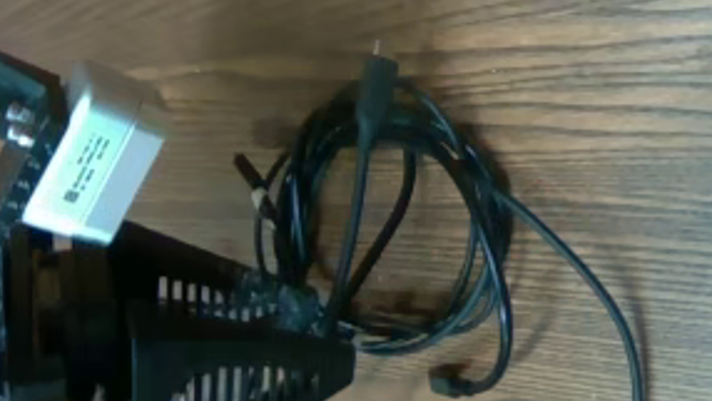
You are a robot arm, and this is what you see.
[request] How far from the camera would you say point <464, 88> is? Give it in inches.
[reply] 12.7 in
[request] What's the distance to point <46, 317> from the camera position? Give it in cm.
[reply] 24.4 cm
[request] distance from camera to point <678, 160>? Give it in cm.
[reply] 27.5 cm
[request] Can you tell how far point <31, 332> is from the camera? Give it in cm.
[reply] 23.7 cm
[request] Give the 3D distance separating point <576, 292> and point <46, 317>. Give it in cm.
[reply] 18.9 cm
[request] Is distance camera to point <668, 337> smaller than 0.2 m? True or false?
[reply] false
